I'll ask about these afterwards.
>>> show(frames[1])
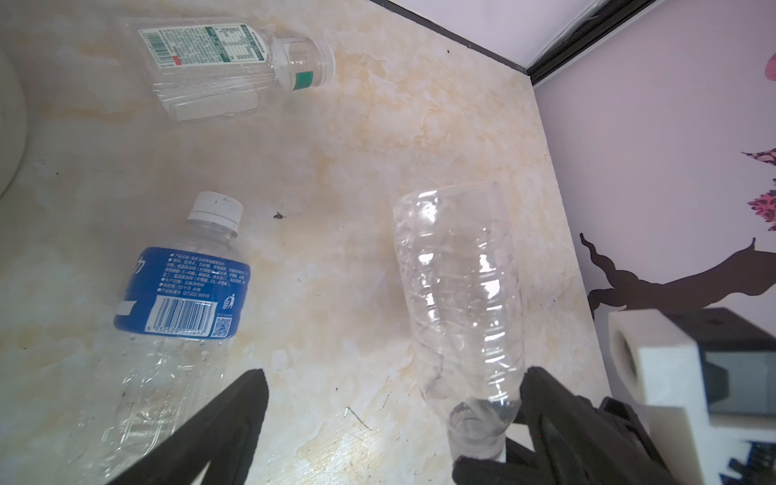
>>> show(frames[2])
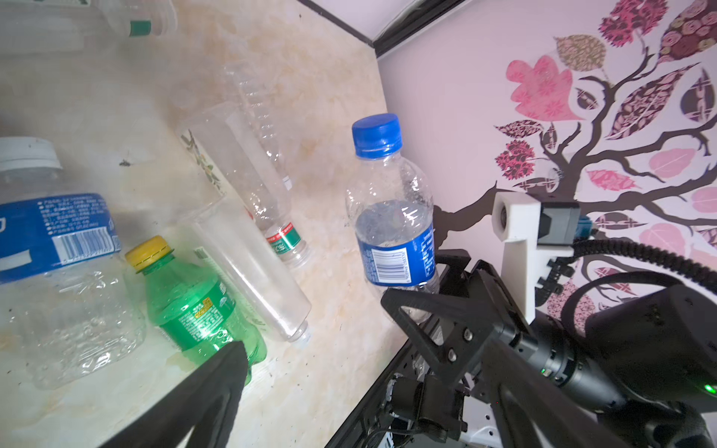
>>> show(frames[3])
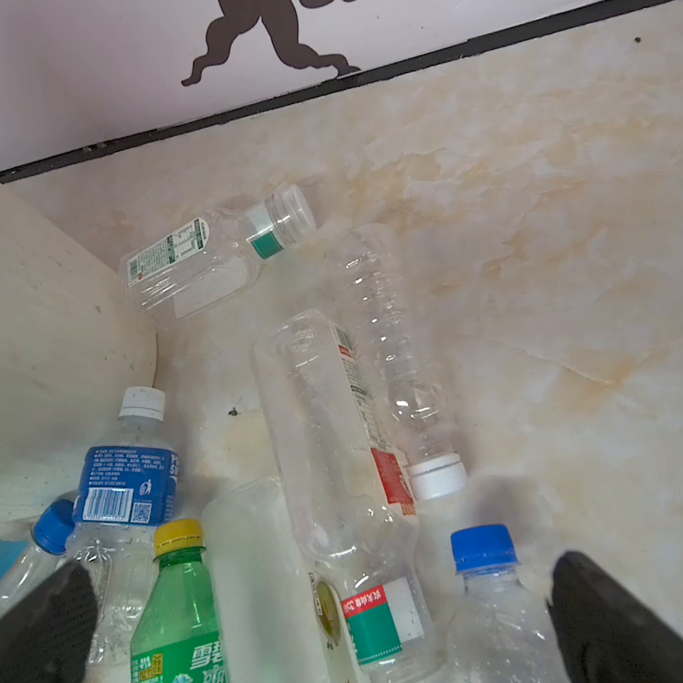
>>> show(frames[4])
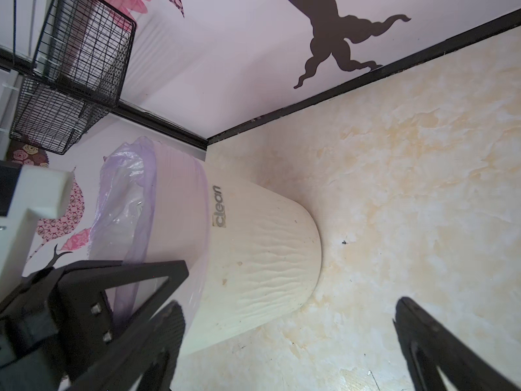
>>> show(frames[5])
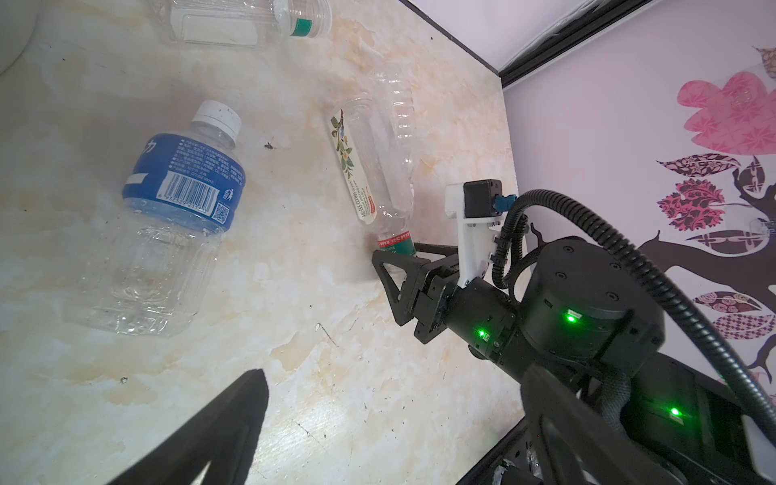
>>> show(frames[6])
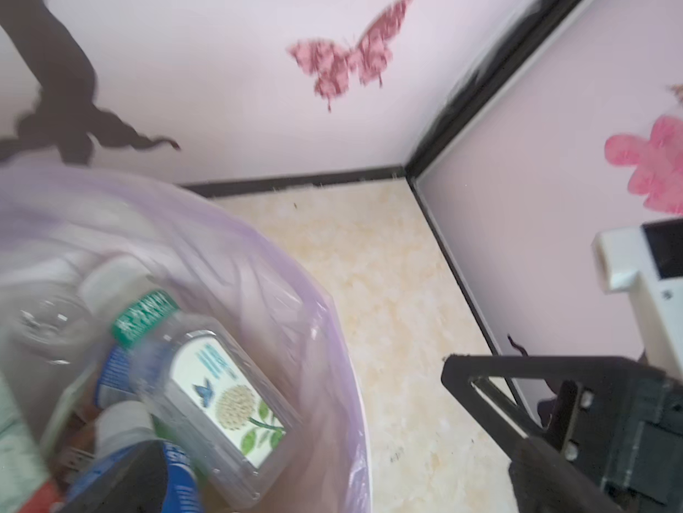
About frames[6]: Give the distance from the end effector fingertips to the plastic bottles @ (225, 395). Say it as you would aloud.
fourteen centimetres

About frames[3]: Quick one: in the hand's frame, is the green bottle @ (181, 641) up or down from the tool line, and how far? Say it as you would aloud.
down: eighteen centimetres

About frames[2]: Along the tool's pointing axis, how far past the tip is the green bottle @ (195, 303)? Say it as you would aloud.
eleven centimetres

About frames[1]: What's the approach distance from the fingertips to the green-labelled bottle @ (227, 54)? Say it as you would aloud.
seventeen centimetres

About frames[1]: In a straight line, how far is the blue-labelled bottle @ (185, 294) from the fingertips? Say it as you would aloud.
thirteen centimetres

